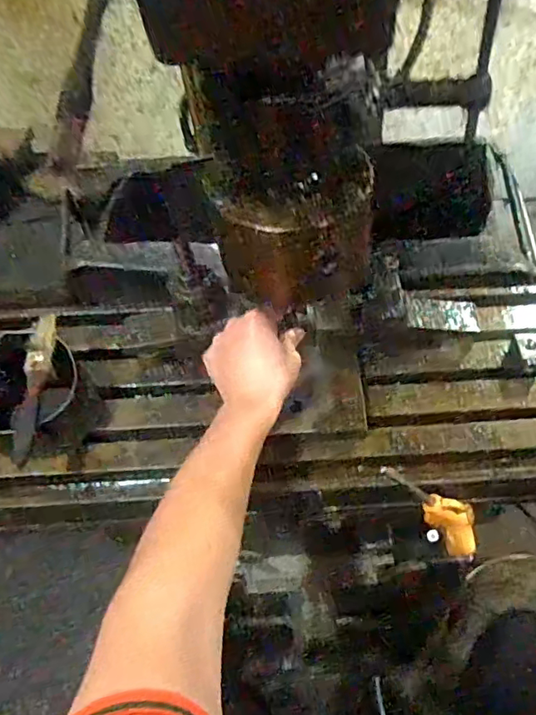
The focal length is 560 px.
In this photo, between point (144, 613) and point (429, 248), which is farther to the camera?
point (429, 248)

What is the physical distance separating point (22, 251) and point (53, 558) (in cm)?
121.5

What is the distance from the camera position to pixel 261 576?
60.6 cm

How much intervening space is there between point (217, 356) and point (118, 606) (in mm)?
255

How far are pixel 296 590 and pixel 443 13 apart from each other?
1445 millimetres

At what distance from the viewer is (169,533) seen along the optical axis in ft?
1.092

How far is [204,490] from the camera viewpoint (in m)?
0.363

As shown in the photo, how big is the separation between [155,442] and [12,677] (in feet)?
0.779

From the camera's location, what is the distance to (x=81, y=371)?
564 mm

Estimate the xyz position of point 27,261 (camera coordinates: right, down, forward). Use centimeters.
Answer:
(-60.5, -22.0, 158.2)

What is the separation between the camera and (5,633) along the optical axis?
0.457m

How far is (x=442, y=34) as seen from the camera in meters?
1.504

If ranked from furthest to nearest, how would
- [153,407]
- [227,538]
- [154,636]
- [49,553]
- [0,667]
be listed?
[153,407]
[49,553]
[0,667]
[227,538]
[154,636]

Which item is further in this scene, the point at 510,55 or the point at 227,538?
the point at 510,55

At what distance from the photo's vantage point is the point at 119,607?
0.291 metres

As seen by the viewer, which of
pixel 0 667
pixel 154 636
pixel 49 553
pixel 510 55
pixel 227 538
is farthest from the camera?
pixel 510 55

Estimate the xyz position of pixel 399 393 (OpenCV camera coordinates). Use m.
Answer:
(0.134, 0.040, 0.555)

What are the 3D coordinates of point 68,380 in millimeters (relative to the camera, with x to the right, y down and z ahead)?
(-183, 29, 549)

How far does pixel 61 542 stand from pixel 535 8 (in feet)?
5.194

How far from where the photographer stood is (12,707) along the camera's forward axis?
0.436 meters

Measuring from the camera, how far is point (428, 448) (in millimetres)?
510

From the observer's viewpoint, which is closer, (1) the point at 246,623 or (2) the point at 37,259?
(1) the point at 246,623

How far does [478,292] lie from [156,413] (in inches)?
14.67
